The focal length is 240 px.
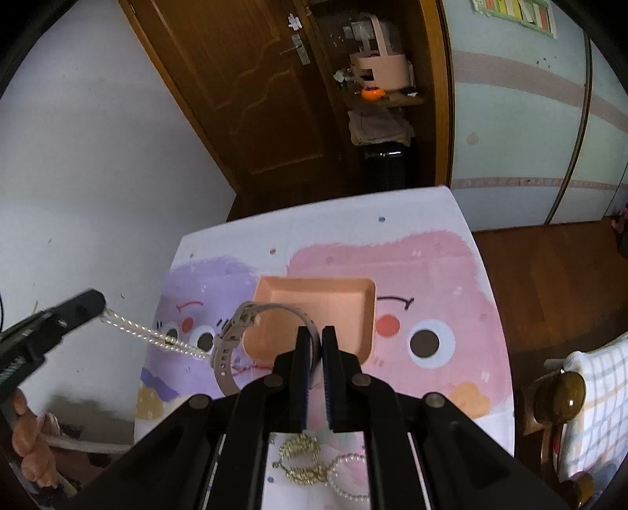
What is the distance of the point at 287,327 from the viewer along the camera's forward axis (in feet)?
1.165

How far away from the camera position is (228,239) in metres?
0.515

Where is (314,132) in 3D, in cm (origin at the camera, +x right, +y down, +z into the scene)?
(-0.2, -84.7, 131.0)

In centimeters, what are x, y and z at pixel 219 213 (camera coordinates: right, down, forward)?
(-64.3, -38.2, 150.3)

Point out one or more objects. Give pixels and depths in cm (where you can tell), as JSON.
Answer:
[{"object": "silver chain", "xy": [157, 336]}, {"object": "grey watch", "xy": [232, 341], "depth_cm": 13.9}]

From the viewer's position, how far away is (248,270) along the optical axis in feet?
1.464

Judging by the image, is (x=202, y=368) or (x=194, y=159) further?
(x=194, y=159)

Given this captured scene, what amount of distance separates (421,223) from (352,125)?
92.1cm

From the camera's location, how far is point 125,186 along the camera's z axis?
0.789 metres

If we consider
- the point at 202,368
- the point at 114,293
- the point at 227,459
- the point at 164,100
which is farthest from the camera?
the point at 164,100

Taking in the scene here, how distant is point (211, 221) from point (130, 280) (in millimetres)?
712

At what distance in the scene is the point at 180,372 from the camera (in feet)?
1.199

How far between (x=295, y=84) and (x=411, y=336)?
4.446ft

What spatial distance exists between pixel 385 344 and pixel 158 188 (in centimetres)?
124.4

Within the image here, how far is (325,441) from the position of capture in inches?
9.97

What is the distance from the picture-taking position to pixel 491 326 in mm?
265

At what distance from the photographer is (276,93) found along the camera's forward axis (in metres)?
1.079

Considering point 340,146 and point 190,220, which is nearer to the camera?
point 190,220
